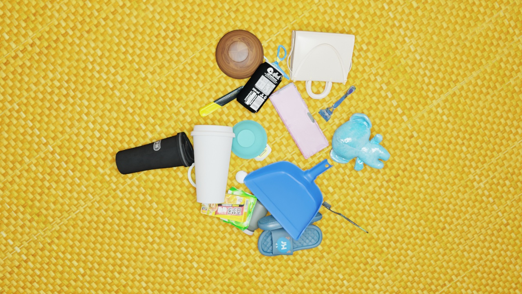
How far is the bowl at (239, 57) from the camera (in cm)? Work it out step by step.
Edges: (239, 29), (239, 79)
True size across the line of sight ≈ 14.6 cm
Size in pixels = 79 - 29 = 50 px
Focal length ≈ 370 px
Distance = focal length * true size / size in pixels = 370 * 14.6 / 50 = 108.0 cm
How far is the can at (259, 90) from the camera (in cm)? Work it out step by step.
Edges: (274, 67), (244, 107)
True size across the line of sight ≈ 14.9 cm
Size in pixels = sqrt((274 - 244)^2 + (107 - 67)^2) = 50 px
Distance = focal length * true size / size in pixels = 370 * 14.9 / 50 = 110.3 cm
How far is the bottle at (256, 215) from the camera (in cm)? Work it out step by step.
Edges: (262, 204), (248, 235)
True size across the line of sight ≈ 10.5 cm
Size in pixels = sqrt((262 - 248)^2 + (235 - 204)^2) = 34 px
Distance = focal length * true size / size in pixels = 370 * 10.5 / 34 = 114.3 cm
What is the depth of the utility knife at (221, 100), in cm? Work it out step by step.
Edges: (198, 112), (243, 87)
True size across the line of sight ≈ 15.8 cm
Size in pixels = sqrt((243 - 198)^2 + (112 - 87)^2) = 51 px
Distance = focal length * true size / size in pixels = 370 * 15.8 / 51 = 114.6 cm
